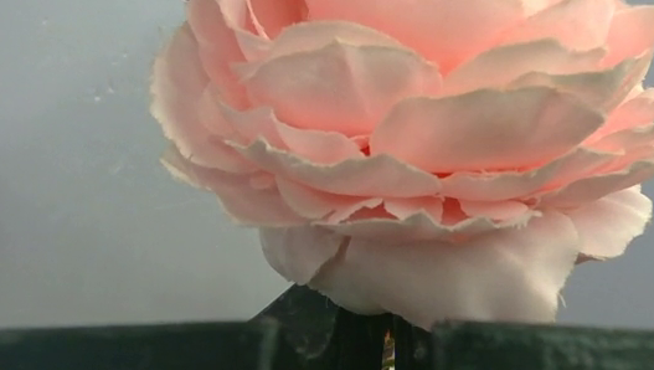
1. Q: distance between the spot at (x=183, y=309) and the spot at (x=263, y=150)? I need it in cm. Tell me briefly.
They're about 70.6 centimetres apart.
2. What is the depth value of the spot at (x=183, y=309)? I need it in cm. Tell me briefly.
Around 73.2 centimetres.
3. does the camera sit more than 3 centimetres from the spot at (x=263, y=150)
yes
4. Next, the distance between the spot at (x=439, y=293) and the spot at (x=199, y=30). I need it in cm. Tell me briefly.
Approximately 5.0 centimetres.
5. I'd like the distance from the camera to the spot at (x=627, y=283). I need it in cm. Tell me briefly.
Depth: 61.6 centimetres.
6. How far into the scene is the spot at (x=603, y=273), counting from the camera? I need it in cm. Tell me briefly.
About 63.7 centimetres from the camera.
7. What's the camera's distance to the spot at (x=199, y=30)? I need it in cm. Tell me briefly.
It's 7.9 centimetres away.
